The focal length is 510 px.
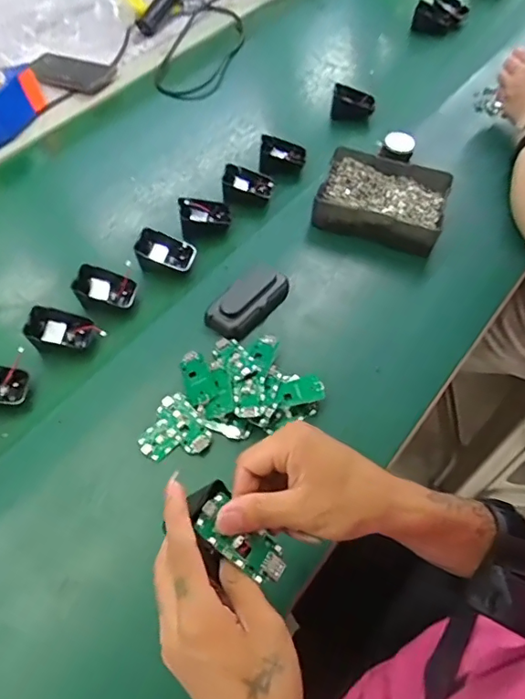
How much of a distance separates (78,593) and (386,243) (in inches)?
20.58

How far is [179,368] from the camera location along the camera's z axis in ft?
1.792

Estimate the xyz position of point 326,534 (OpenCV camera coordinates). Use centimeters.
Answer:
(4.0, 11.9, 32.2)

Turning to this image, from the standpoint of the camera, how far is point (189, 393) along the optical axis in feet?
1.727

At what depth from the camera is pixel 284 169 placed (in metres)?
0.733

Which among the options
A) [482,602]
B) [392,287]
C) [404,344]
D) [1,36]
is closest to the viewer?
[482,602]

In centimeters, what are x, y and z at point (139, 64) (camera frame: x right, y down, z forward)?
(-23.0, -52.7, 95.9)

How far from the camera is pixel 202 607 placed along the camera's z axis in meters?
0.280

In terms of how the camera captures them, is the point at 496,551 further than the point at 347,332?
No

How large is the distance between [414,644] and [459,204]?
51.4 cm

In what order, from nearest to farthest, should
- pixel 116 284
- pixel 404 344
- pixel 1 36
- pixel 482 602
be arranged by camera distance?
pixel 482 602
pixel 116 284
pixel 404 344
pixel 1 36

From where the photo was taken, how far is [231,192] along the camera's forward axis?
2.226 feet

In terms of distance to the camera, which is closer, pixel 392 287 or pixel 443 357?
pixel 392 287

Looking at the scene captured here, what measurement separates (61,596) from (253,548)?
0.212 metres

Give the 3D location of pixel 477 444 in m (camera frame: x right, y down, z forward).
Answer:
(0.455, 0.206, 1.095)

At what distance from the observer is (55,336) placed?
21.93 inches

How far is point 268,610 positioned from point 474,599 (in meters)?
0.140

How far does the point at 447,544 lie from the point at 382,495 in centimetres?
7.2

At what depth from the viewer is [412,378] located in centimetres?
80.1

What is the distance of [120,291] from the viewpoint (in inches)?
23.31

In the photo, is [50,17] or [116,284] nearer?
[116,284]

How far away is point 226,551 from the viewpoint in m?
0.316

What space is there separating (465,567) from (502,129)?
2.383 ft
